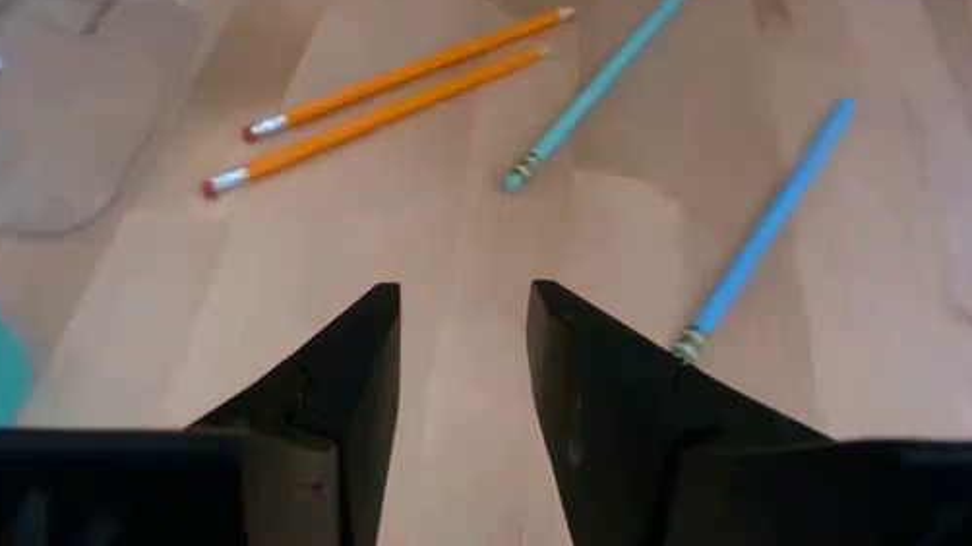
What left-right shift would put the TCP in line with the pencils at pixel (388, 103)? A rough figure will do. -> left by 0.02 m
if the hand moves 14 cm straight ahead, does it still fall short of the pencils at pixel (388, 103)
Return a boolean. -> true
